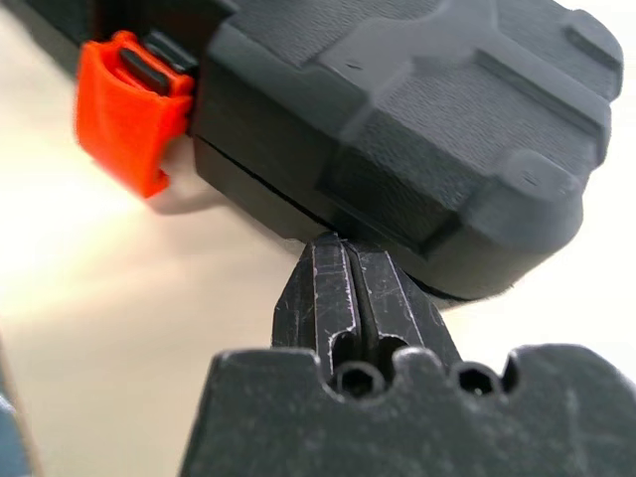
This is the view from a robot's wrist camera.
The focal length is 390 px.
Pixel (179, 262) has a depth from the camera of 13 centimetres.
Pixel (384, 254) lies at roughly 9 centimetres from the camera.
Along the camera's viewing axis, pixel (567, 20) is 13 centimetres out.
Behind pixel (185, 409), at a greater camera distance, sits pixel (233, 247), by 2 centimetres.
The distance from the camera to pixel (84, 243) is 13 centimetres.
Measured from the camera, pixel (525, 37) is 12 centimetres away.
